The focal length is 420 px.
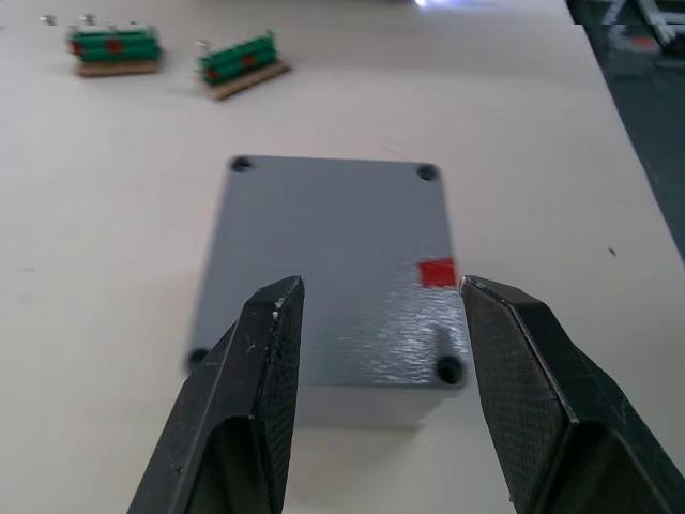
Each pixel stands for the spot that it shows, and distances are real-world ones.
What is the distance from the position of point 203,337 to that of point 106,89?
20.2cm

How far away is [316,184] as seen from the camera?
13.5cm

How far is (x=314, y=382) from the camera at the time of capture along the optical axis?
10.2cm

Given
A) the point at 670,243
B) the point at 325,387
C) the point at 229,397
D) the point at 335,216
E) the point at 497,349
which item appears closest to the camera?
the point at 229,397

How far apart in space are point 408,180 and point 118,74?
20.1cm

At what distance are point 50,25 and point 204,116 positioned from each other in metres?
0.139

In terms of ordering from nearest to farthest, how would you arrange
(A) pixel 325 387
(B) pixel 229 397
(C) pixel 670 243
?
(B) pixel 229 397
(A) pixel 325 387
(C) pixel 670 243

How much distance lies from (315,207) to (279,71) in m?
0.156

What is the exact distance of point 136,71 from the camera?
0.243 m

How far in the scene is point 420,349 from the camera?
10.7 cm

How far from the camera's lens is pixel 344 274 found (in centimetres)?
11.8

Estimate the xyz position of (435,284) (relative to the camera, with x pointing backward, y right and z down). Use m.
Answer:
(-0.118, 0.025, 0.008)

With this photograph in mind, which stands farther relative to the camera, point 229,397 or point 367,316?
point 367,316

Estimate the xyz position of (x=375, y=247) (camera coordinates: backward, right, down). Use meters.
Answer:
(-0.123, 0.009, -0.002)

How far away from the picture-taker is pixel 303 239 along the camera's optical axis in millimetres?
124

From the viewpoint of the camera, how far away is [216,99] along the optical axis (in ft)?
0.768

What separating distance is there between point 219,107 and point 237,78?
2.1 cm

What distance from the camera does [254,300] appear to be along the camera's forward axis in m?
0.077

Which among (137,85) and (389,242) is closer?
(389,242)

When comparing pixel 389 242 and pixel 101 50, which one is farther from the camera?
pixel 101 50

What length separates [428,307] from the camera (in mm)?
114

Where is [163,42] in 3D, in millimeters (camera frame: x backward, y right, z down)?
(-264, -114, -135)

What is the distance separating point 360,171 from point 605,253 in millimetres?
132
